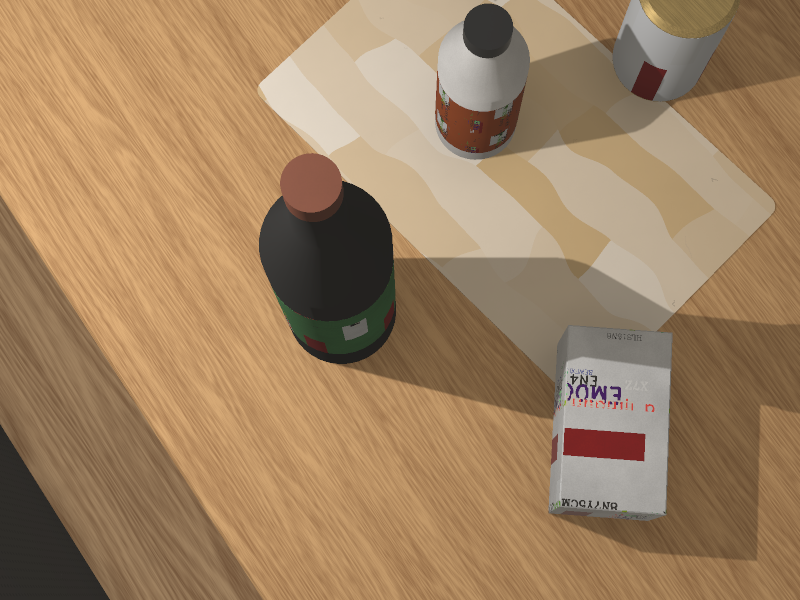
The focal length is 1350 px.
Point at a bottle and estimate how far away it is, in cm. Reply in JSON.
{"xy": [480, 83], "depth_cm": 84.5}
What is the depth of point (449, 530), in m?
0.916
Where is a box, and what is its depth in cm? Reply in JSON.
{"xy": [611, 423], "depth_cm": 86.0}
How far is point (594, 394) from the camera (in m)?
0.864
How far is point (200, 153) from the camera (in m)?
0.974
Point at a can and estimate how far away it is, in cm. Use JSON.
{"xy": [669, 44], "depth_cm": 87.8}
